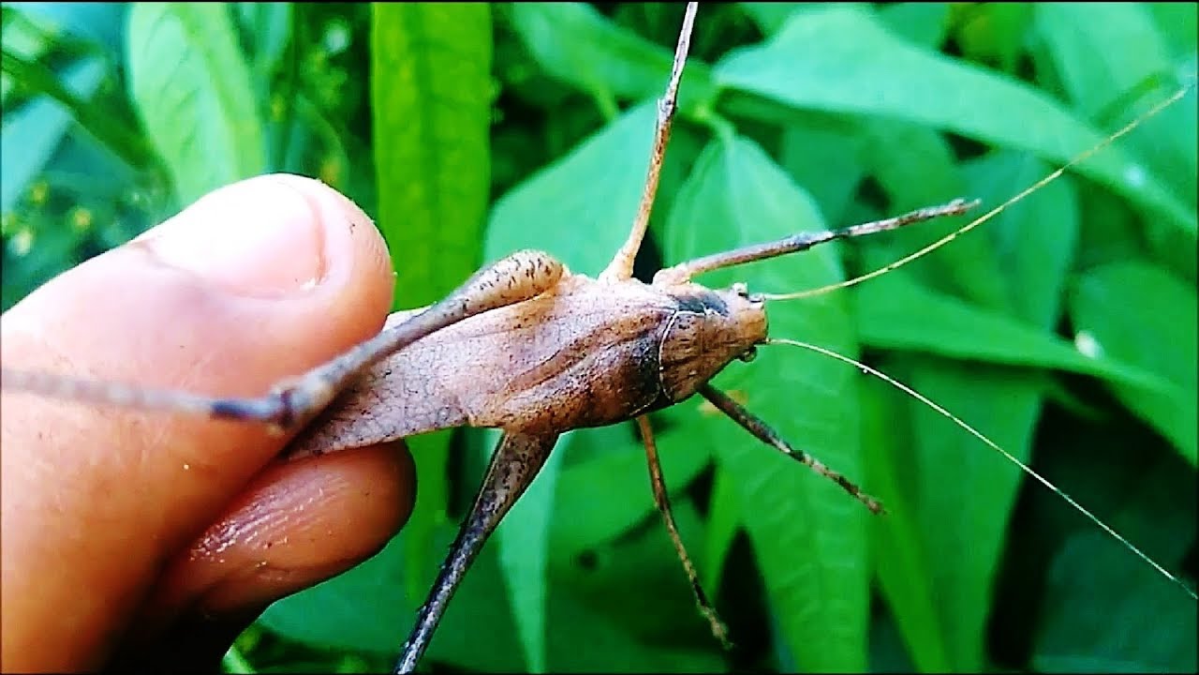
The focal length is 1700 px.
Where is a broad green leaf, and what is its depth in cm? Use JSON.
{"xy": [791, 402], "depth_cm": 28.2}
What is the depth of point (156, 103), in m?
0.295
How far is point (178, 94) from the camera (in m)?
0.295
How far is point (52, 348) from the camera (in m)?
0.222
